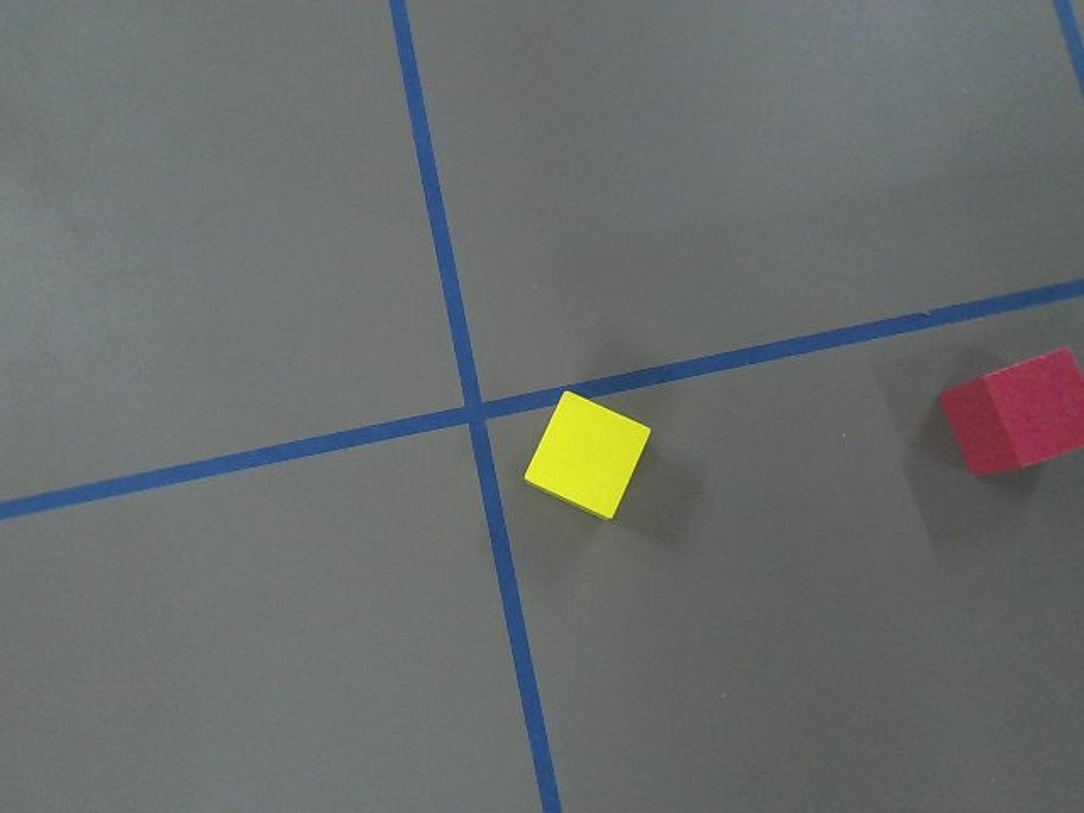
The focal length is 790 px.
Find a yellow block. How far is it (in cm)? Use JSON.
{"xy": [588, 449], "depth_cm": 39.5}
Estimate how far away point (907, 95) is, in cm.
47.0
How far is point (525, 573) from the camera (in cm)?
43.0
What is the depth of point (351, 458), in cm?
44.2
